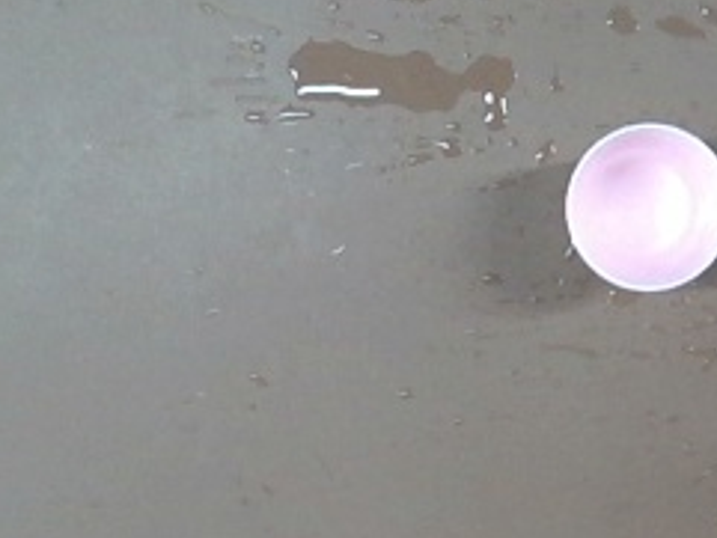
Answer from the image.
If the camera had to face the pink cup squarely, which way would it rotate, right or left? right
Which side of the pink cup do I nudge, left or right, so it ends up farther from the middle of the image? left
